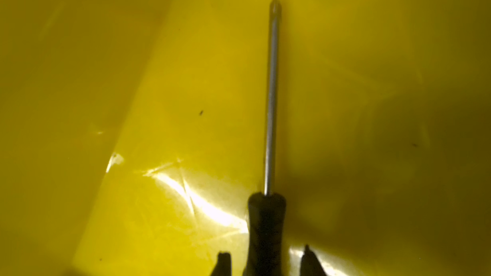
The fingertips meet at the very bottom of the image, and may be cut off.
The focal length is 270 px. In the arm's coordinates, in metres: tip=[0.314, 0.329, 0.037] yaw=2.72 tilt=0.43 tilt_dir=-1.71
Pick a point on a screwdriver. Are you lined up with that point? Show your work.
Screwdriver: pixel (264, 235)
Where the gripper would land: (276, 259)
Error right in the image ≈ -0.004 m
Error up in the image ≈ 0.008 m
Image right, in the arm's axes = (cos(yaw), sin(yaw)) = (cos(2.72), sin(2.72)) = (-0.912, 0.409)
Image up, in the arm's axes = (-sin(yaw), cos(yaw)) = (-0.409, -0.912)
Move = error right × image right + error up × image up = -0.004 × (-0.912, 0.409) + 0.008 × (-0.409, -0.912) = (0.000, -0.009) m
Target = tip + move = (0.314, 0.329) + (0.000, -0.009) = (0.314, 0.320) m
Distance to move = √(0.000² + (-0.009)²) = 0.009 m
Lined up (within 0.02 m)? 0.009 < 0.02, so yes
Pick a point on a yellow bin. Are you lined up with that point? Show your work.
Yellow bin: pixel (22, 48)
Where the gripper would land: (276, 259)
Error right in the image ≈ -0.063 m
Error up in the image ≈ 0.068 m
Image right, in the arm's axes = (cos(yaw), sin(yaw)) = (cos(2.72), sin(2.72)) = (-0.912, 0.409)
Image up, in the arm's axes = (-sin(yaw), cos(yaw)) = (-0.409, -0.912)
Move = error right × image right + error up × image up = -0.063 × (-0.912, 0.409) + 0.068 × (-0.409, -0.912) = (0.030, -0.088) m
Target = tip + move = (0.314, 0.329) + (0.030, -0.088) = (0.344, 0.241) m
Distance to move = √(0.030² + (-0.088)²) = 0.093 m
Lined up (within 0.02 m)? 0.093 ≥ 0.02, so no
